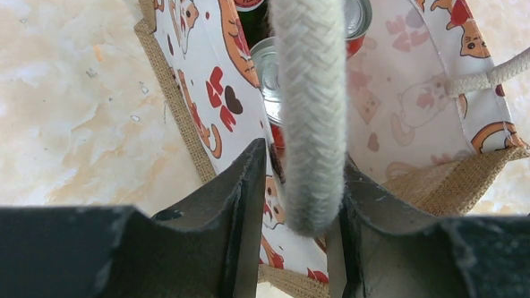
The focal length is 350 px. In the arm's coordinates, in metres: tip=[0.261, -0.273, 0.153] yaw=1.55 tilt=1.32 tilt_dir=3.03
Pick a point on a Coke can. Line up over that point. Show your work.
Coke can: pixel (356, 2)
Where the gripper would land: (234, 199)
Error right in the image ~ 0.050 m
Error up in the image ~ 0.110 m
Image right, in the arm's axes = (cos(yaw), sin(yaw)) = (cos(1.55), sin(1.55)) = (0.021, 1.000)
Image up, in the arm's axes = (-sin(yaw), cos(yaw)) = (-1.000, 0.021)
Move = error right * image right + error up * image up = 0.050 * (0.021, 1.000) + 0.110 * (-1.000, 0.021) = (-0.109, 0.052) m
Goal = tip + move = (0.261, -0.273) + (-0.109, 0.052) = (0.152, -0.221) m
Distance to move = sqrt((-0.109)**2 + 0.052**2) = 0.121 m
Lined up already (within 0.02 m)? 0.121 >= 0.02, so no
